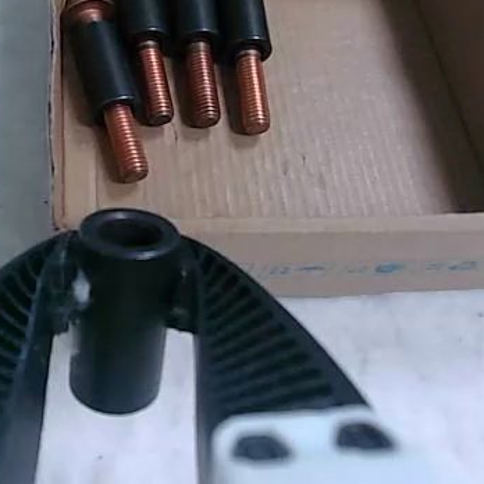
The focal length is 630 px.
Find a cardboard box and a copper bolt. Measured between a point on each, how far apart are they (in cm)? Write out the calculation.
Cardboard box: pixel (416, 164), depth ≈ 22.0 cm
Copper bolt: pixel (125, 142), depth ≈ 20.3 cm
Gap across the image ≈ 10.1 cm
Depth gap = 22.0 - 20.3 = 1.7 cm
Distance = √(gap across the image² + depth gap²) = √(10.1² + 1.7²) = 10.2 cm
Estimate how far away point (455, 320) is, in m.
0.192
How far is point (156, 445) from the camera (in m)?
0.169
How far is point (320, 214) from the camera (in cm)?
20.7
